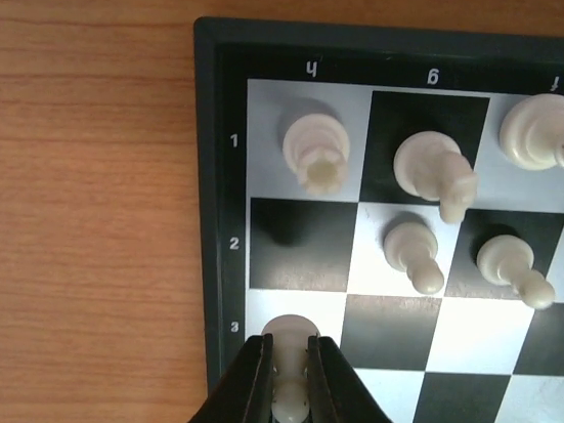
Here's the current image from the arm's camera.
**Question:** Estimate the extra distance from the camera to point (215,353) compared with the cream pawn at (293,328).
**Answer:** 4.1 centimetres

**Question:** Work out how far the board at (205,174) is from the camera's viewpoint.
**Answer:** 11.5 centimetres

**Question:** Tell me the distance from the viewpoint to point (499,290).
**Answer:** 12.7 centimetres

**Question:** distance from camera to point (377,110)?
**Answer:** 10.7 centimetres

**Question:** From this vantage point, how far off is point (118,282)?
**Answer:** 14.8 centimetres

